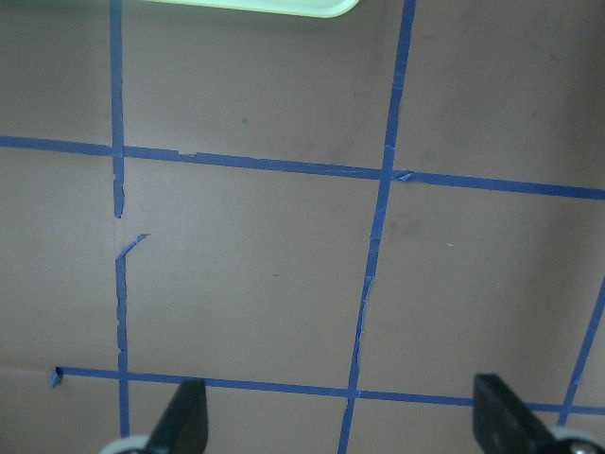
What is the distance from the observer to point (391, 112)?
1.270 feet

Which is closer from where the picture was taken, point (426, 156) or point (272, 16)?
point (272, 16)

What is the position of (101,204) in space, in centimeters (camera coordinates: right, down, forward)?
(-19.0, -2.2, 41.1)

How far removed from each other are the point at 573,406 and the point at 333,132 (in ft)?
1.32

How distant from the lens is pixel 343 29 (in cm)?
36.7

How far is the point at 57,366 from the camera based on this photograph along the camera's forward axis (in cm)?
46.5

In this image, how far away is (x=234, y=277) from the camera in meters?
0.43

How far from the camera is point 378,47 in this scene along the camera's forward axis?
37.1 cm

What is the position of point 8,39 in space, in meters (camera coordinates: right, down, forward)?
(-0.249, -0.160, 0.367)

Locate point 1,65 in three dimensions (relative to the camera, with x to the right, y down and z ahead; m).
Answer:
(-0.259, -0.140, 0.374)

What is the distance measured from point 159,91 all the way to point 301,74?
124 mm

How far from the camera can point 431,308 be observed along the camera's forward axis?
446mm

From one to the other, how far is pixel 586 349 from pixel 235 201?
1.300 ft

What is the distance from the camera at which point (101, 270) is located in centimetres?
43.2

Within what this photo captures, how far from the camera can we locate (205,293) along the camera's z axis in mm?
439

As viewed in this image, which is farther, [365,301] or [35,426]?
[35,426]

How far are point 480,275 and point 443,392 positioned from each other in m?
0.14

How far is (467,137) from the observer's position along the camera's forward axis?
0.39 metres

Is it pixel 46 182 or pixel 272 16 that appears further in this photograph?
pixel 46 182

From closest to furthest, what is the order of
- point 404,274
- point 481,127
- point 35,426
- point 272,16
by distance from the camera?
1. point 272,16
2. point 481,127
3. point 404,274
4. point 35,426

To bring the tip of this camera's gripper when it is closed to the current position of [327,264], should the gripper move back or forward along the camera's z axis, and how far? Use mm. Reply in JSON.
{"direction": "forward", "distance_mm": 270}

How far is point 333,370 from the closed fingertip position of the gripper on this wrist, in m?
0.32

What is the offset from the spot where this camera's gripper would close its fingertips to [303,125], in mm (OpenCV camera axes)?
(-12, -150, 230)

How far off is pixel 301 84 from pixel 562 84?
228 mm

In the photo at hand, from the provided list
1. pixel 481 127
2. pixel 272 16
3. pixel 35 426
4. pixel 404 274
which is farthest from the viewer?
pixel 35 426

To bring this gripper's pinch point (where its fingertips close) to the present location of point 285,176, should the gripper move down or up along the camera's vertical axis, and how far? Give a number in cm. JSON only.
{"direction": "up", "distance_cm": 10.6}

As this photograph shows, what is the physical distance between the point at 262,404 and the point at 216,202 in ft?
0.75
